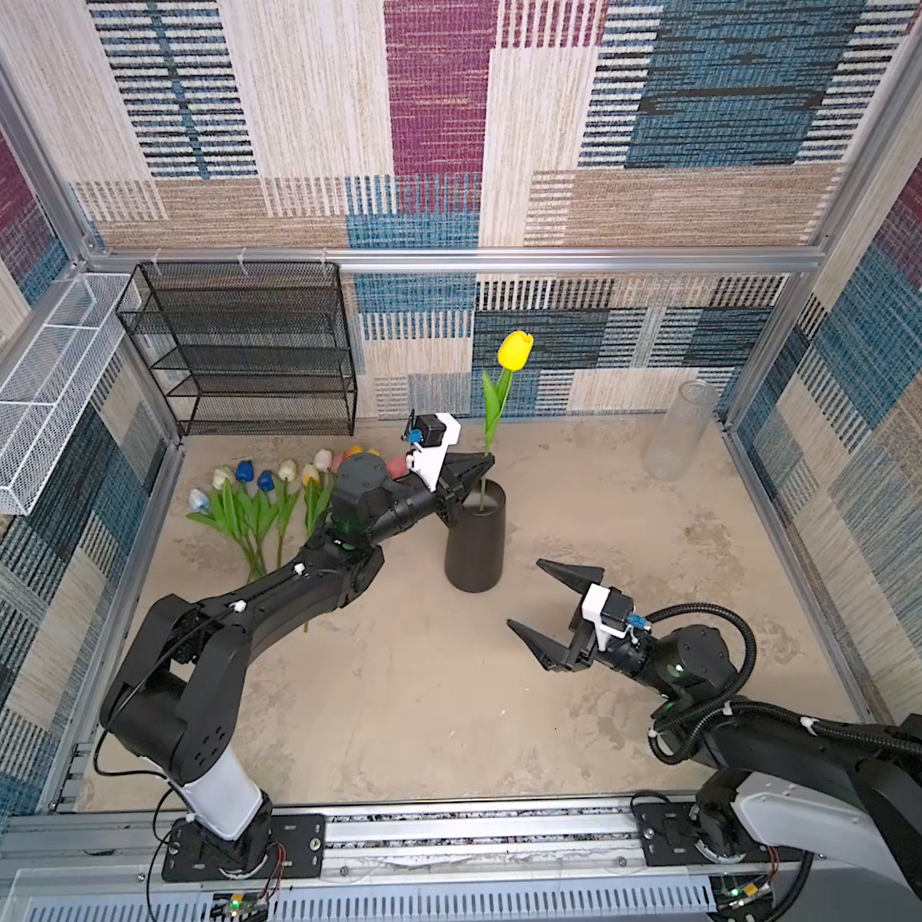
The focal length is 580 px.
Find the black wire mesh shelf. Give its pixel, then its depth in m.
(234, 356), 1.139 m
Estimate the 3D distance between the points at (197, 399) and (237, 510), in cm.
25.9
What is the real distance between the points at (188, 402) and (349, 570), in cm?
75.2
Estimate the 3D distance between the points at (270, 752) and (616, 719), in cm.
49.9
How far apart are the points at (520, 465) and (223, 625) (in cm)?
78.7
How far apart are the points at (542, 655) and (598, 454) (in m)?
0.59
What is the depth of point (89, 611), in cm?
95.5
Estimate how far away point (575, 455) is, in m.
1.19
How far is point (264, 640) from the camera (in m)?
0.54
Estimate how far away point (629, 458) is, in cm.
118.9
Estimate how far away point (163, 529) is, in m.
1.08
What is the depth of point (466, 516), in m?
0.84
